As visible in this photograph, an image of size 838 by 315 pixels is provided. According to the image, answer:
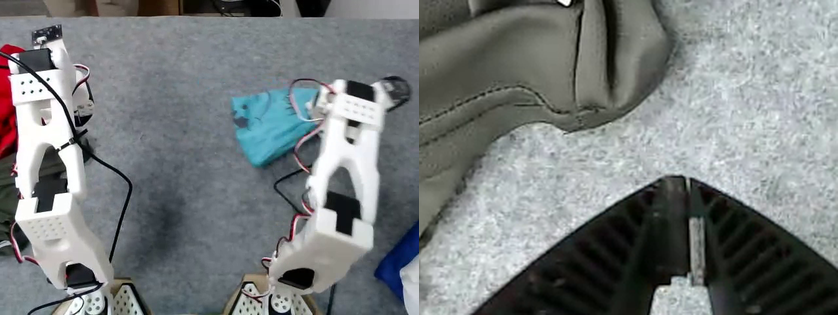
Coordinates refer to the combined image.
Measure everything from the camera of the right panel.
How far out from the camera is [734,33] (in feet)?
0.670

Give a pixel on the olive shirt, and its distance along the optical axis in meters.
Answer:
(433,78), 0.189 meters

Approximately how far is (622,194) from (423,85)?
0.075 m

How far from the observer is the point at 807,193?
0.224m

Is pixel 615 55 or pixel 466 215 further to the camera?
pixel 466 215

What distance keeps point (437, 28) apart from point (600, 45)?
4.5cm

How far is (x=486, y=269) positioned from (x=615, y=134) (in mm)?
69

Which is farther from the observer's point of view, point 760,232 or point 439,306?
point 439,306

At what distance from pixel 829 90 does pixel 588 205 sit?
8.9 centimetres

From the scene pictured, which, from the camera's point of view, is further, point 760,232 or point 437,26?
point 437,26

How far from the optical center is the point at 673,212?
0.124 m

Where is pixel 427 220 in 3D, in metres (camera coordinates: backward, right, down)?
(-0.225, -0.062, 0.019)

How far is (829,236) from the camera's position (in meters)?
0.230

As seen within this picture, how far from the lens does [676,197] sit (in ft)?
0.414

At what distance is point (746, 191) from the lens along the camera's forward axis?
0.745 feet

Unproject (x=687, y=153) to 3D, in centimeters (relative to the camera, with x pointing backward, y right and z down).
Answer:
(-22.3, 1.9, -0.1)

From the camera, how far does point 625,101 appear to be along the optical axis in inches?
7.50

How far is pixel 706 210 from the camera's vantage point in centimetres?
12.2
